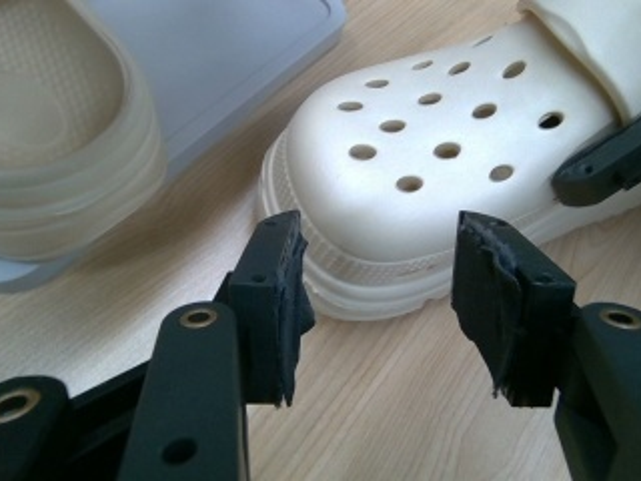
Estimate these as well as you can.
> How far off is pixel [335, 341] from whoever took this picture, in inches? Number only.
7.4
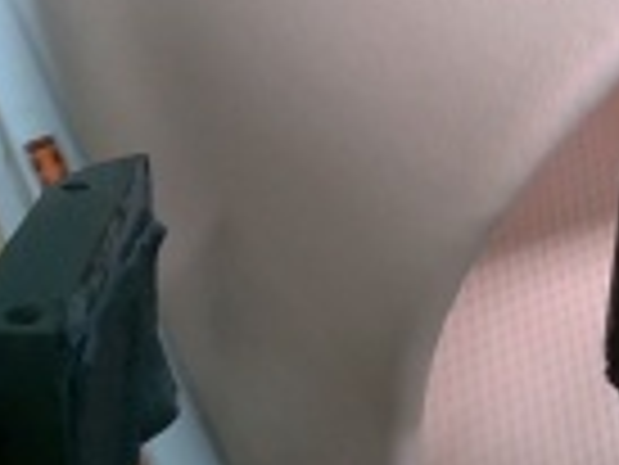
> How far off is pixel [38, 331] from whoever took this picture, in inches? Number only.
2.9
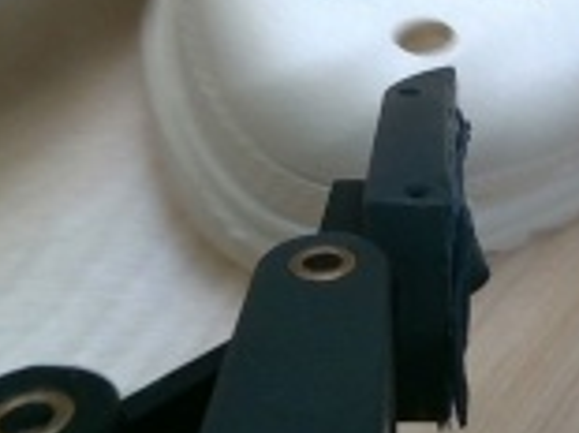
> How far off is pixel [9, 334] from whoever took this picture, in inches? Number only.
6.8
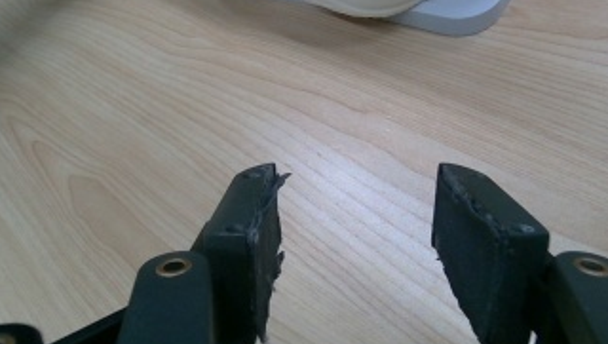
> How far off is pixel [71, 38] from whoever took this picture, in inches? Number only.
14.3
